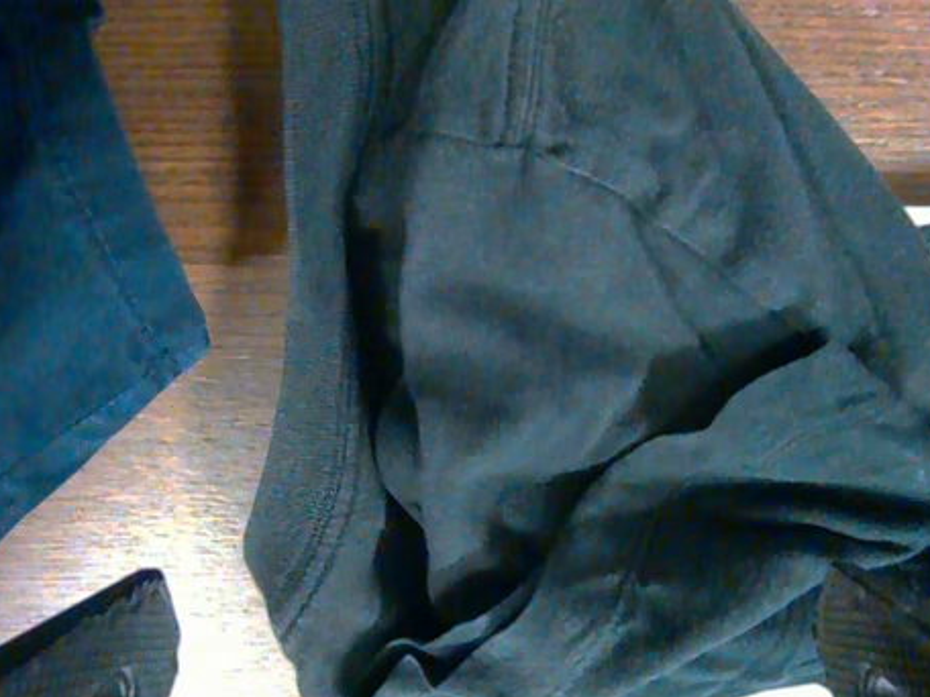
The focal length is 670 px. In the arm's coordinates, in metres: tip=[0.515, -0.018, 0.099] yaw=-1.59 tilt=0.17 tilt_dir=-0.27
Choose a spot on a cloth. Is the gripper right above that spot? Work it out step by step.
Cloth: at (655, 388)
Where the gripper would land: (486, 417)
Offset right in the picture ~ 0.044 m
Offset up in the picture ~ 0.005 m
Picture right, in the arm's axes = (cos(yaw), sin(yaw)) = (cos(-1.59), sin(-1.59)) = (-0.019, -1.000)
Picture up, in the arm's axes = (-sin(yaw), cos(yaw)) = (1.000, -0.019)
Move = offset right * picture right + offset up * picture up = 0.044 * (-0.019, -1.000) + 0.005 * (1.000, -0.019) = (0.004, -0.044) m
New position = tip + move = (0.515, -0.018) + (0.004, -0.044) = (0.519, -0.062) m
Distance to move = sqrt(0.004**2 + (-0.044)**2) = 0.044 m
Lined up (within 0.02 m)? 0.044 >= 0.02, so no
